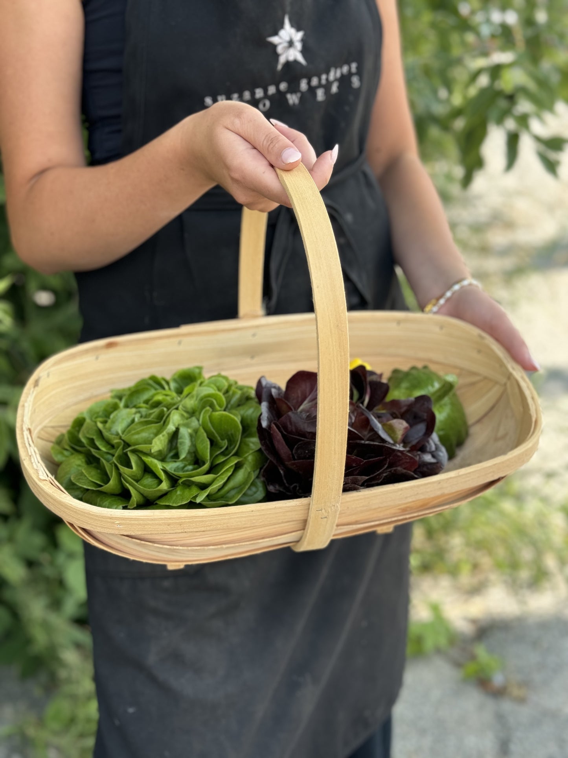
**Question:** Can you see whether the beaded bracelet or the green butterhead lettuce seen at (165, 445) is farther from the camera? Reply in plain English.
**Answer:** The beaded bracelet sits farther back.

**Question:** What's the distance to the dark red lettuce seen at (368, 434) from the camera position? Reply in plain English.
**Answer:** Its depth is about 96.2 cm.

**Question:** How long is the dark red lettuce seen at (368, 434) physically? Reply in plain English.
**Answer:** Estimated 15.7 cm.

